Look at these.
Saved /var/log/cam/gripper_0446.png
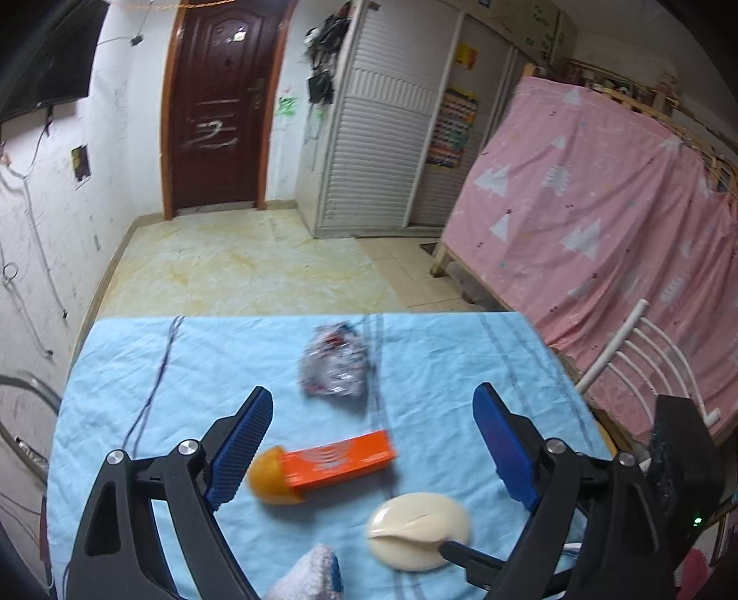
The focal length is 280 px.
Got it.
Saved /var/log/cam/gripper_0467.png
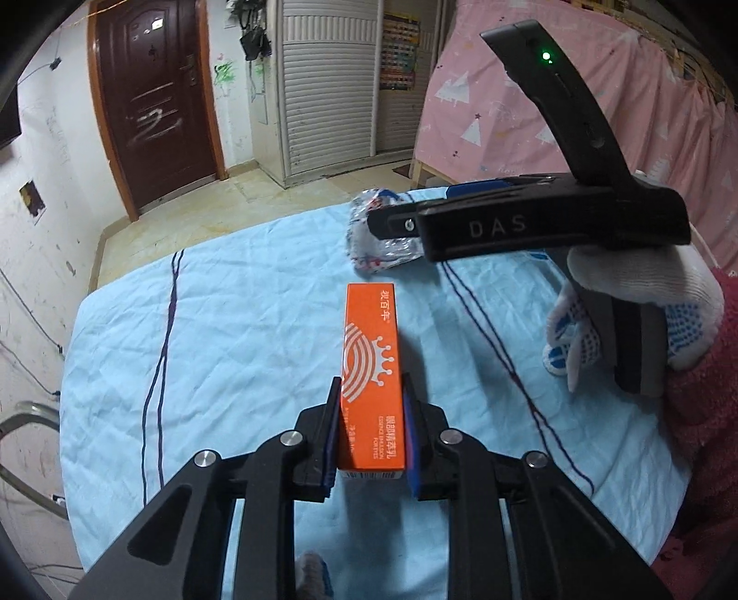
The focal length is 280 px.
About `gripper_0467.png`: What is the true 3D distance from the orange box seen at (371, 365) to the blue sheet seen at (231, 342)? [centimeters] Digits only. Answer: 9.2
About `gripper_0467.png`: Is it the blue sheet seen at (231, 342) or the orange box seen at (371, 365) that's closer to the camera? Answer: orange box
